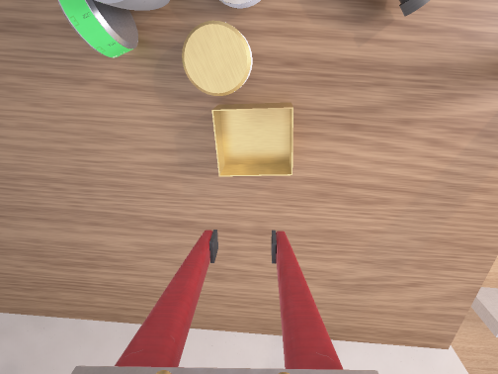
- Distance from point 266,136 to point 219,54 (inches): 5.0
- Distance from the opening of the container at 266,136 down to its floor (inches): 1.6
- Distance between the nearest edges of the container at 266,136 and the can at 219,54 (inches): 0.6
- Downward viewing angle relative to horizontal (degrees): 63
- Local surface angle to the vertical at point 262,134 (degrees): 90
